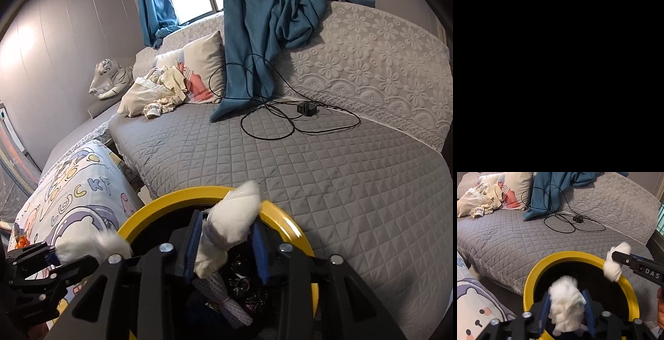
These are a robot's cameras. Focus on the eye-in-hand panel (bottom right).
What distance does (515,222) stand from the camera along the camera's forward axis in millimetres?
575

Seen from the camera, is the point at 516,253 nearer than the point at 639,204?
Yes

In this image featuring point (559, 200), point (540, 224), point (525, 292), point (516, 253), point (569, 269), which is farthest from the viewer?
point (559, 200)

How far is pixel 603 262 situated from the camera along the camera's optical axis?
0.989 feet

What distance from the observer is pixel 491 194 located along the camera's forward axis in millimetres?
655

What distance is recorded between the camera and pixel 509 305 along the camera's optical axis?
19.54 inches

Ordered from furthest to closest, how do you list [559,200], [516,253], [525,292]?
1. [559,200]
2. [516,253]
3. [525,292]

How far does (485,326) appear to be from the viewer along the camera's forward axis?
0.111 meters

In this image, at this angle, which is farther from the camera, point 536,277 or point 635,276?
point 635,276

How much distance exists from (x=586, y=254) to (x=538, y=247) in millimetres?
206

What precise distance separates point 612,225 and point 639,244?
280mm

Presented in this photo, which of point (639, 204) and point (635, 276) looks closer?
point (635, 276)

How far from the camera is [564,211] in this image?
2.685ft

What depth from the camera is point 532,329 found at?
0.061m

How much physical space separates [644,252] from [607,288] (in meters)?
0.603

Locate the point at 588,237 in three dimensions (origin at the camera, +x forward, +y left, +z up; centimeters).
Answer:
(59.1, -15.4, 10.8)

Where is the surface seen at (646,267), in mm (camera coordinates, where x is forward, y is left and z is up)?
(105, -107, -12)

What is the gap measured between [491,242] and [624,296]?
55.7 centimetres

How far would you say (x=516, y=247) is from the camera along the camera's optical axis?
414mm

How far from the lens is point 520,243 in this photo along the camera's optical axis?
0.432 meters

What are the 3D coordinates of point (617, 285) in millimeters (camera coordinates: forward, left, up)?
(273, -163, -81)

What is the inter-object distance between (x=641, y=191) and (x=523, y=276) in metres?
1.016

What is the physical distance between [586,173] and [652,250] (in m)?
1.184
